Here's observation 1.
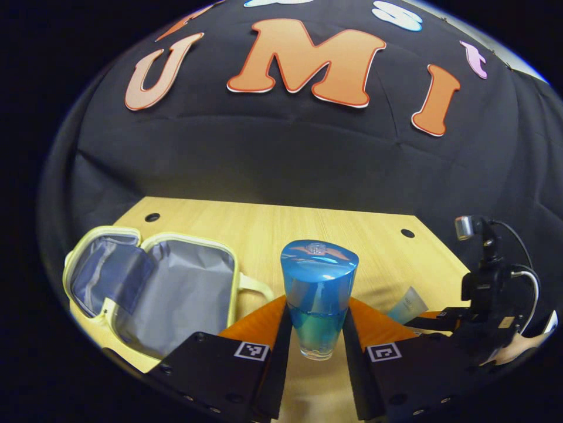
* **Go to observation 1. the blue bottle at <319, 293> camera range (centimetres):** 8.8
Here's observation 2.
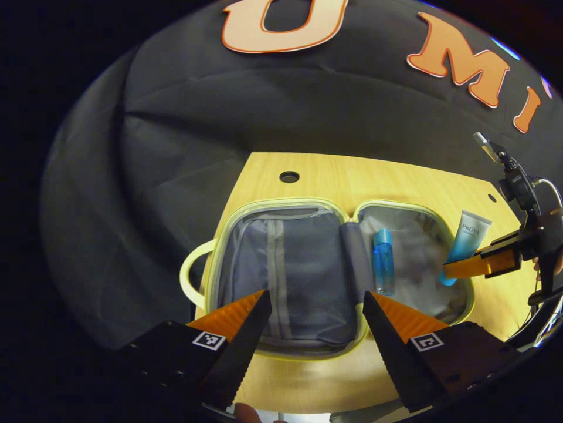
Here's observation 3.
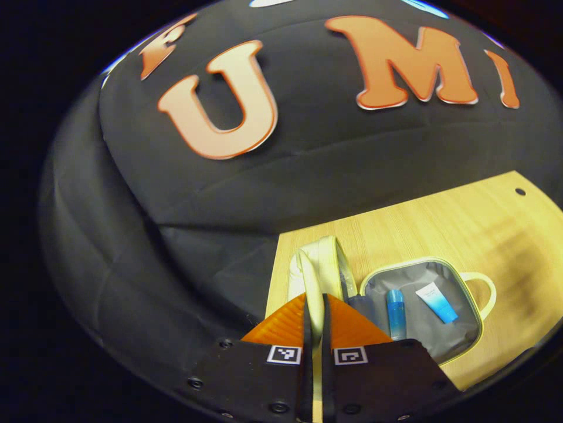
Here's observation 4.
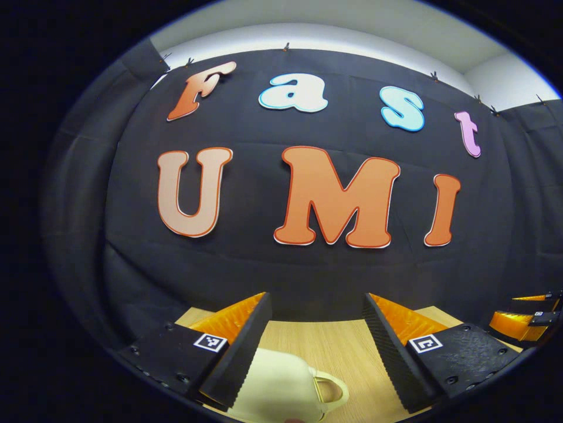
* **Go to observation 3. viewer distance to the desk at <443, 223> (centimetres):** 45.5
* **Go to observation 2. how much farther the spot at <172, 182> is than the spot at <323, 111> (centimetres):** 16.1
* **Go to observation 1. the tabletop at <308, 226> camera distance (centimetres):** 54.7
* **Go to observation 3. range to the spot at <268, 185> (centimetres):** 55.4
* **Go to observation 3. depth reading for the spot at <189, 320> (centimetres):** 61.5
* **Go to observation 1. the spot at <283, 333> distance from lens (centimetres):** 8.7
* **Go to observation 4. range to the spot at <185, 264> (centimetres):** 58.8
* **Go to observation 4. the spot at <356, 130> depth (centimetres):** 45.3
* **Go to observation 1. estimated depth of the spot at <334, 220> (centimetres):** 58.4
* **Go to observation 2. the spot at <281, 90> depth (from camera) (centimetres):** 39.6
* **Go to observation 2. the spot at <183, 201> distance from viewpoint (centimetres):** 67.2
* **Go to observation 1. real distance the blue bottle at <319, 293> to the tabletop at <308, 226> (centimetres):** 46.3
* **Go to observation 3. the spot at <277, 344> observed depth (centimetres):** 7.0
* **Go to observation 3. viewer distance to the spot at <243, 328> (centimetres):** 82.8
